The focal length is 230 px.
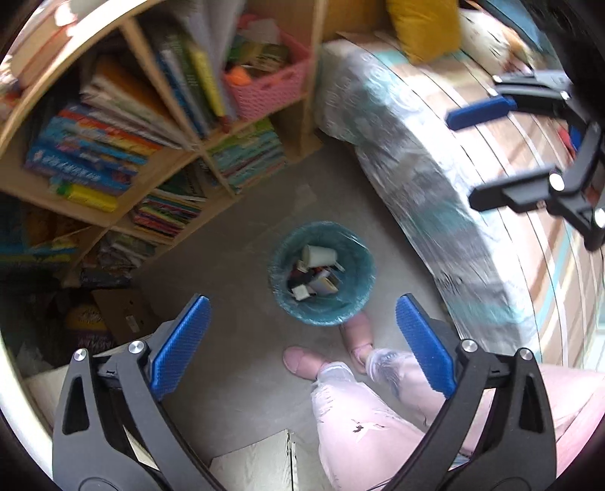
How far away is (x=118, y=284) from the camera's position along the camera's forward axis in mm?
616

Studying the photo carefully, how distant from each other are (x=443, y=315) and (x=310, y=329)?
54.4 cm

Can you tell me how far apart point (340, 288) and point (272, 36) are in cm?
68.9

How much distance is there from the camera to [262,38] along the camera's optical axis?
0.375m

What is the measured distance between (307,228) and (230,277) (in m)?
0.377

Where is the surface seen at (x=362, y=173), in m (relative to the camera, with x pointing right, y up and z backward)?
(0.229, 0.246, -0.866)

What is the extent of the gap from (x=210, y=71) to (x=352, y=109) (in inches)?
15.29

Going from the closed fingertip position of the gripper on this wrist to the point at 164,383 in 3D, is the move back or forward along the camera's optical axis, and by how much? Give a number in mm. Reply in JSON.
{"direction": "back", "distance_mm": 71}

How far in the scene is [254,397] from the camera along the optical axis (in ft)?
2.260

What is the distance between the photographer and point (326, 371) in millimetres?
616

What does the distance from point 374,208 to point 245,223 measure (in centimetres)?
47.6

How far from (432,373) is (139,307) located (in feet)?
2.805

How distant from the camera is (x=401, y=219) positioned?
675mm

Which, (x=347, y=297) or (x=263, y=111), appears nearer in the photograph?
(x=263, y=111)

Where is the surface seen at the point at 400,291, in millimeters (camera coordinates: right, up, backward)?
(359, -202, -799)

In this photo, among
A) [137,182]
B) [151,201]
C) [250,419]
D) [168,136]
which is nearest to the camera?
[168,136]

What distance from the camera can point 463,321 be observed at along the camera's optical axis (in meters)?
0.626

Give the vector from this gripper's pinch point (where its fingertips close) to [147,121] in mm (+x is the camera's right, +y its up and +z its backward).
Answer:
(-253, 222, -152)

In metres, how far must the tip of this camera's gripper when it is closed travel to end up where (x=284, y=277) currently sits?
0.431

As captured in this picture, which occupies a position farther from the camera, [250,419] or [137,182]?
[250,419]

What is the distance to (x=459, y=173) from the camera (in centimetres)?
40.6

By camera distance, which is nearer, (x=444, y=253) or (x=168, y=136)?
(x=168, y=136)

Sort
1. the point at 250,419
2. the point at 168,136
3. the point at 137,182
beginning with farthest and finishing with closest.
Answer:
the point at 250,419
the point at 137,182
the point at 168,136

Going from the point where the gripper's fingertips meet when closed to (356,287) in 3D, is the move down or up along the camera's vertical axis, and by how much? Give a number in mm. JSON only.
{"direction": "down", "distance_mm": 96}

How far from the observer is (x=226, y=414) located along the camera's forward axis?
2.172 feet

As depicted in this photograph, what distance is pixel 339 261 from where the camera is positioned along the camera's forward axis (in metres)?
0.722

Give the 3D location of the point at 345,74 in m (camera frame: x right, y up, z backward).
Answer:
(0.102, 0.401, -0.472)
